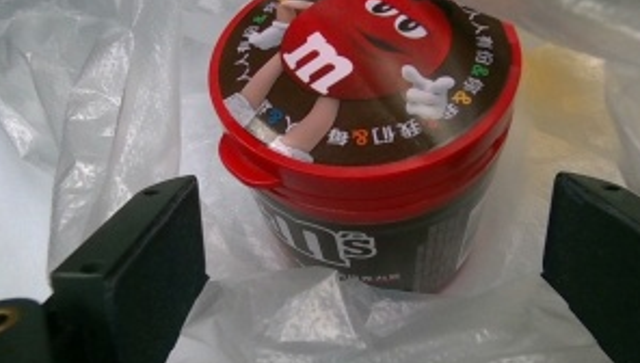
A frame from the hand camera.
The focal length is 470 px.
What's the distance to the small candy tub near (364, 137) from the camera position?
approx. 9.0 centimeters
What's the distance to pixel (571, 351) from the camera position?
approx. 11.5 centimeters
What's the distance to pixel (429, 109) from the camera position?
approx. 9.1 centimeters
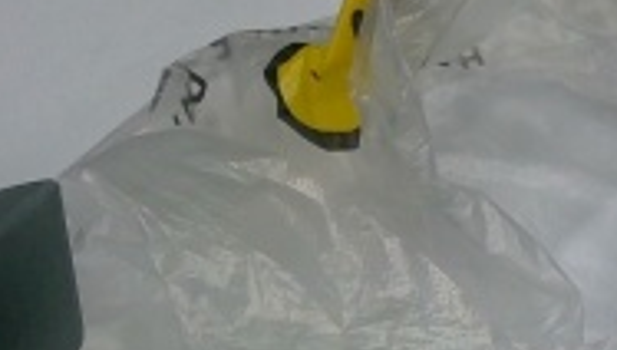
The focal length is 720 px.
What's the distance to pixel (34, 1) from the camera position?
approx. 37.1 centimeters
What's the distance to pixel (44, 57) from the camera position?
approx. 34.2 centimeters
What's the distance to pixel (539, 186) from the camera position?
approx. 30.8 centimeters
